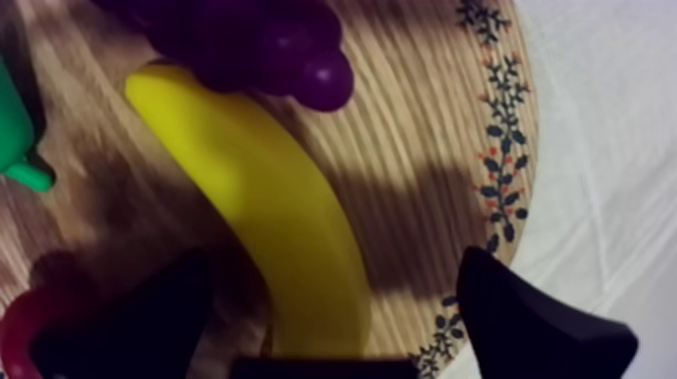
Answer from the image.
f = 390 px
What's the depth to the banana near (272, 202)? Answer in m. roughly 0.098 m
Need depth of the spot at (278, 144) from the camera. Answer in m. roughly 0.101 m
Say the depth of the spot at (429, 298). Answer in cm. roughly 15.3 cm
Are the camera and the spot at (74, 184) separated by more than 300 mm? nope
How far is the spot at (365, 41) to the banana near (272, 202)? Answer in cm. roughly 6.5 cm
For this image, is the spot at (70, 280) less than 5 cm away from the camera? nope
